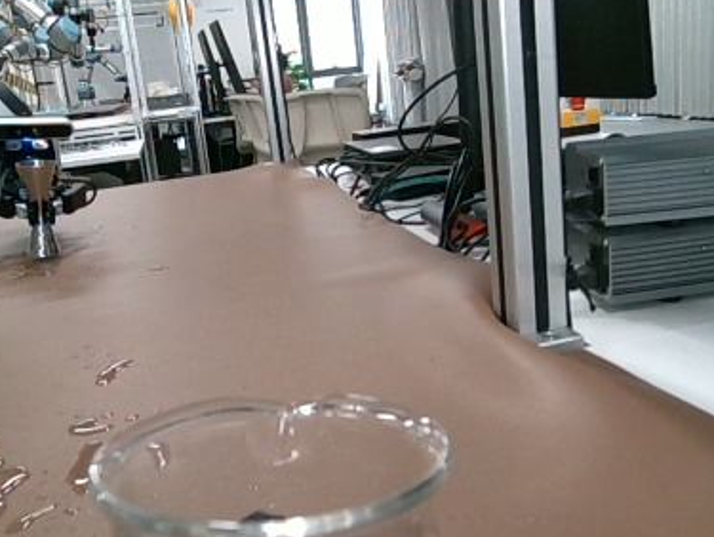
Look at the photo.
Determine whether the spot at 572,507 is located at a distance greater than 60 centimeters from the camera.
No
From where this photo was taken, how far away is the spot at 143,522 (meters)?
0.100 meters
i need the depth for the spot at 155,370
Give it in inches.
21.5 inches
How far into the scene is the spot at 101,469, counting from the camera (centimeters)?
11.4 centimeters
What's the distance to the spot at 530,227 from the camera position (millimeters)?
486 millimeters
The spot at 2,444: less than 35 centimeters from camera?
No
